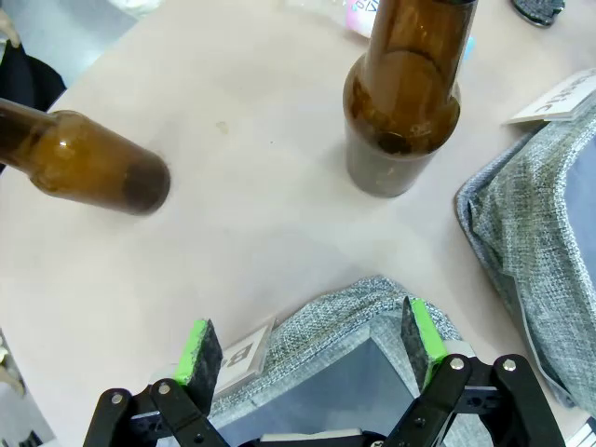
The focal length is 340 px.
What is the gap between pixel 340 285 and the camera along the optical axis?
0.782ft

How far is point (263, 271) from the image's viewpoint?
0.810 ft

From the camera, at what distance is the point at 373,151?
14.0 cm

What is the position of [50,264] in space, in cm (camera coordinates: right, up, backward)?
(-25.2, -3.6, -27.6)

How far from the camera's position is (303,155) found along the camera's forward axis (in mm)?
251

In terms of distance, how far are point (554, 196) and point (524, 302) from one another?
2.95 inches

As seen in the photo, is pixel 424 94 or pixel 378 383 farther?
pixel 378 383

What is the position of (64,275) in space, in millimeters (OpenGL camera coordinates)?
(-229, -45, -272)

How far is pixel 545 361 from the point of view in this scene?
6.53 inches

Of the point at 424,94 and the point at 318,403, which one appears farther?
the point at 318,403

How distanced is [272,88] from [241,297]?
0.169 m

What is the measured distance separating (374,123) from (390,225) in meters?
0.124

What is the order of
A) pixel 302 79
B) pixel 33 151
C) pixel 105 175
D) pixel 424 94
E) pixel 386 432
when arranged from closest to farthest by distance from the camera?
1. pixel 424 94
2. pixel 33 151
3. pixel 105 175
4. pixel 386 432
5. pixel 302 79

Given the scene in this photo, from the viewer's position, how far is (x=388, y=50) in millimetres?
94

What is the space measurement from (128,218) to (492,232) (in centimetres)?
28.3

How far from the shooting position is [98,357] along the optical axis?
26.0 centimetres

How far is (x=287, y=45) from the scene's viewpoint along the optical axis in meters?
0.262

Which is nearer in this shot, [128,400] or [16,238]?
[128,400]

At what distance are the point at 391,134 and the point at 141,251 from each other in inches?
8.85

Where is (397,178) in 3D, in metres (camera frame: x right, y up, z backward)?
(0.054, 0.028, -0.177)

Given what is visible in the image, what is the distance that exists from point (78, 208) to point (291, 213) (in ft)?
0.684

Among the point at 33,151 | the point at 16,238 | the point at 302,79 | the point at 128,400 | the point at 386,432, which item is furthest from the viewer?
the point at 16,238

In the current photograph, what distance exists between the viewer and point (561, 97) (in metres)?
0.194
